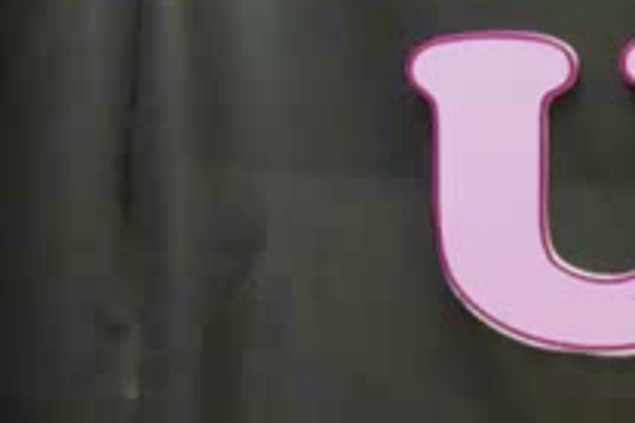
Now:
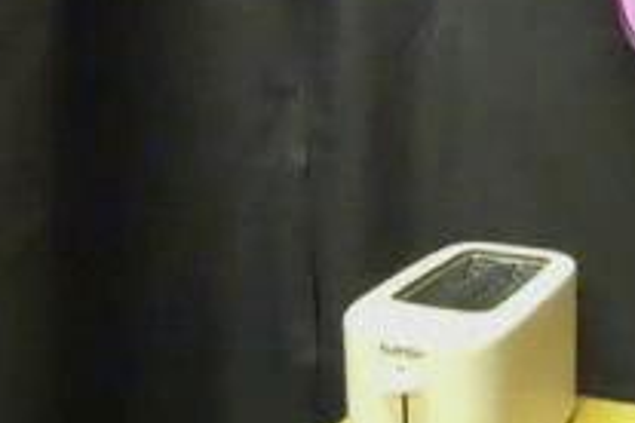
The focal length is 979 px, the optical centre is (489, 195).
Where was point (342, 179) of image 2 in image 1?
[173, 414]
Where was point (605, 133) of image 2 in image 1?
[429, 373]
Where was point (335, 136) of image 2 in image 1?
[166, 373]
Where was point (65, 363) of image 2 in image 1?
out of view
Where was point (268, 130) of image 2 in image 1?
[98, 354]
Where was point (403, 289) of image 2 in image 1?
out of view
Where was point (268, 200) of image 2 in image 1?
out of view
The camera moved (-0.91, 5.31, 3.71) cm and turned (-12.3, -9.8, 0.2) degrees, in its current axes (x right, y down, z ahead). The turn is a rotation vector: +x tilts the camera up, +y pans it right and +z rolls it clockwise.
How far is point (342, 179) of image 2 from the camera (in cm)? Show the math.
Same point in image 1: (173, 414)
Lens distortion: too large to triangulate
Depth: about 102.1 cm
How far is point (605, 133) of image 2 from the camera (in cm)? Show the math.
Same point in image 1: (429, 373)
Lens distortion: too large to triangulate
Depth: about 89.5 cm
